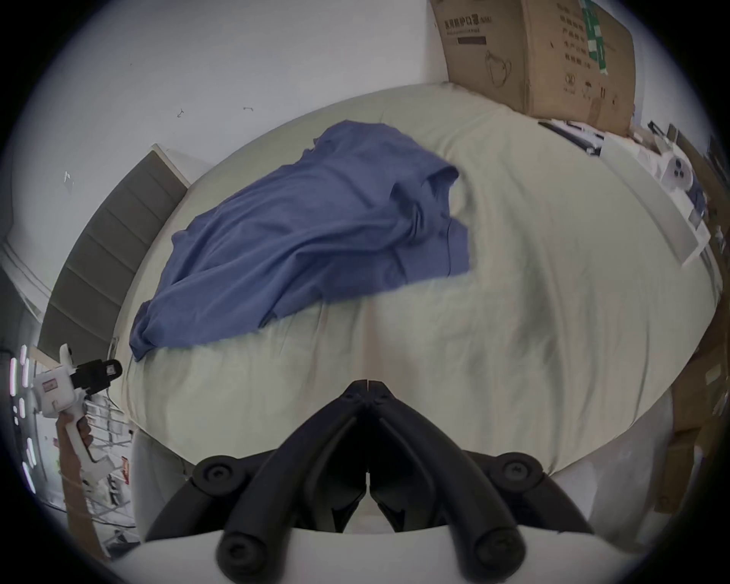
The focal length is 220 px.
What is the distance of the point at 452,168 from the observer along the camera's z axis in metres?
0.223

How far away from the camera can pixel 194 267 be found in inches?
13.03

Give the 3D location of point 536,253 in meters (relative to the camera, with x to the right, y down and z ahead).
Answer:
(0.166, -0.038, 0.164)

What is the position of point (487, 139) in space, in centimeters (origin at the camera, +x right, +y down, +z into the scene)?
(21.3, -26.5, 27.4)

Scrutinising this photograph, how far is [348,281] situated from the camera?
19.9cm

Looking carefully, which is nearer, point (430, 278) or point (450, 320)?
point (450, 320)

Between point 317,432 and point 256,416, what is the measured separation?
0.519 feet

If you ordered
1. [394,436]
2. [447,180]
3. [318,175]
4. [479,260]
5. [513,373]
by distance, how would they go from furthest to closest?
[318,175]
[447,180]
[479,260]
[513,373]
[394,436]

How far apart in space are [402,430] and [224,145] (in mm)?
1331

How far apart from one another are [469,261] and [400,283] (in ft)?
0.223

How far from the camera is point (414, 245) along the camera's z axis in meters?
0.197

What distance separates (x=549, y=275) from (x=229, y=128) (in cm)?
130.5

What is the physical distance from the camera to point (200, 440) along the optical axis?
172mm

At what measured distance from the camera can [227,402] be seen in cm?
18.8

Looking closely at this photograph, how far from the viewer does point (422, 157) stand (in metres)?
0.251

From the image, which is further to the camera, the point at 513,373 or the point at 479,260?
the point at 479,260

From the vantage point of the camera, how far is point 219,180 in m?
0.595

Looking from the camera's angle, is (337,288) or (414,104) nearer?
(337,288)

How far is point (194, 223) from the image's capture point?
1.356 feet

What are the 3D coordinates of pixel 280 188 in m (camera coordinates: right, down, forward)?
(-0.157, -0.195, 0.355)

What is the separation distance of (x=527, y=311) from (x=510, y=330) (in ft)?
0.081

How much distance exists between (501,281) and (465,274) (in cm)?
3.4

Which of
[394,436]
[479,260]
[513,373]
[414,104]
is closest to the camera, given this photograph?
[394,436]
